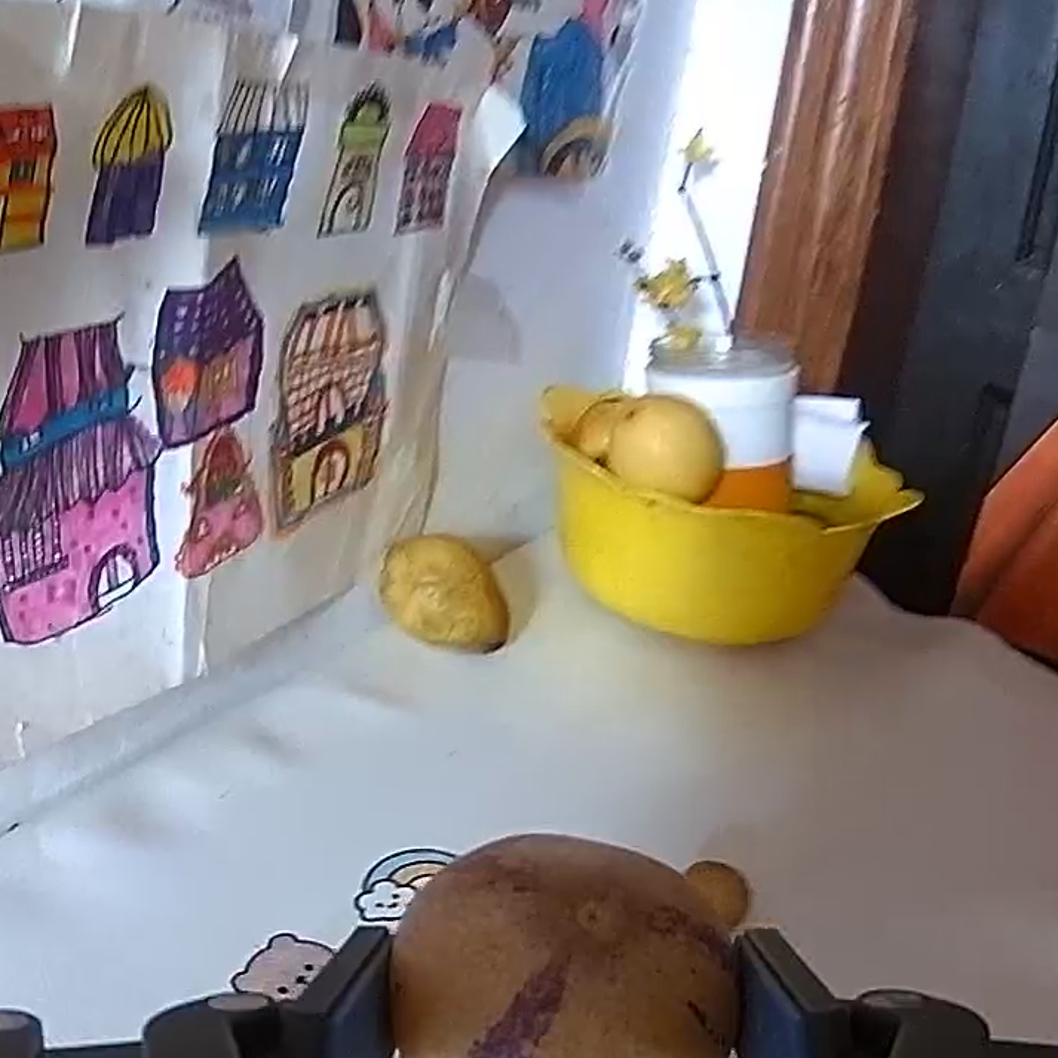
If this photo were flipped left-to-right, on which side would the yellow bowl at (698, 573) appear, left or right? Left.
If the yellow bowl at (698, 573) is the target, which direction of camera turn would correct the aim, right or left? Right.
